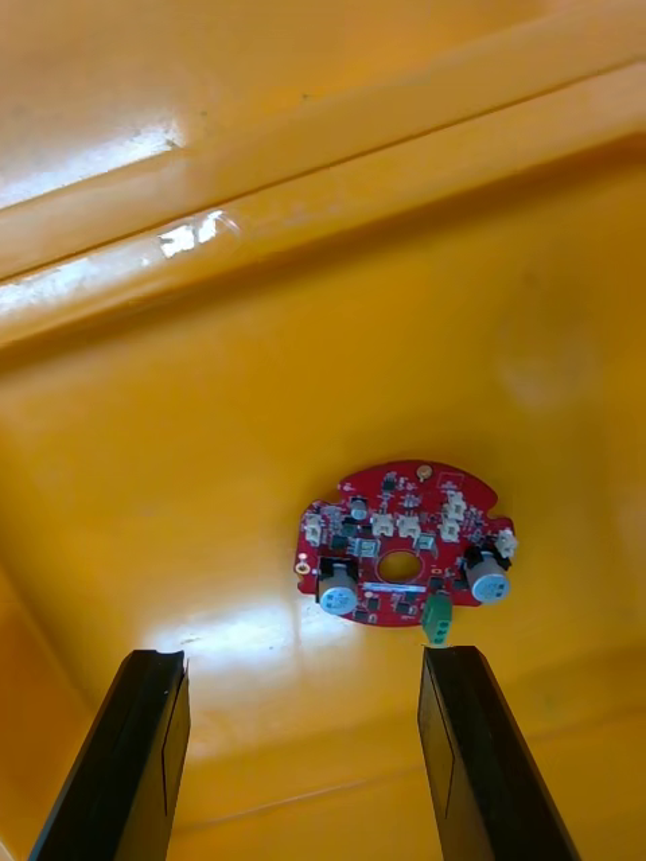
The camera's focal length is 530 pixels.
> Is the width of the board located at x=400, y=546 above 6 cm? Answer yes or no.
yes
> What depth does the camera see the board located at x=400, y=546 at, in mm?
226
